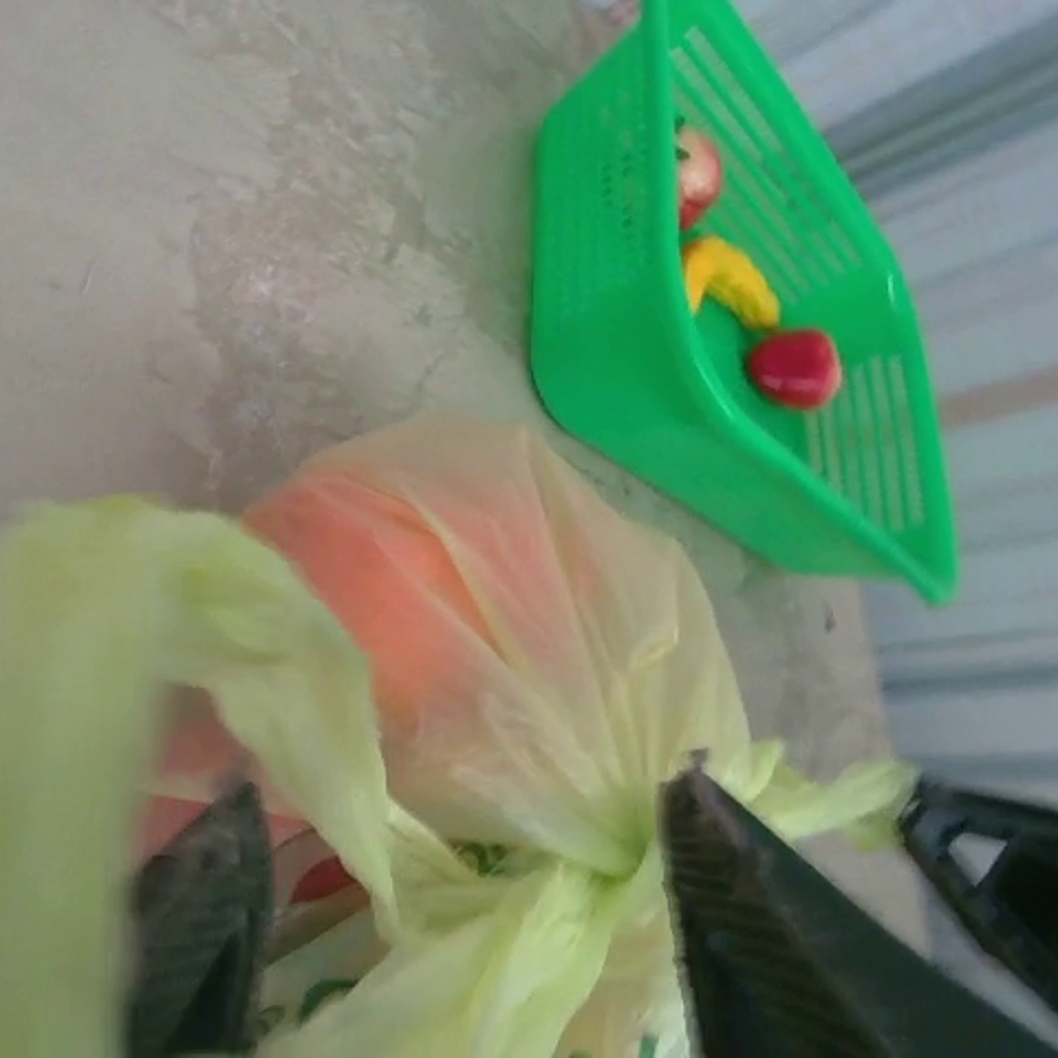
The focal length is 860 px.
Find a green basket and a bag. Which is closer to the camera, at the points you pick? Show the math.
Green basket: pixel (752, 468), depth ≈ 37.9 cm
Bag: pixel (448, 571), depth ≈ 19.5 cm
Comparison: 19.5 < 37.9
Closer to the camera: bag
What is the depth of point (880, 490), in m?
0.59
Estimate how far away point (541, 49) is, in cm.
49.2
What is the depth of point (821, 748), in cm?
57.8
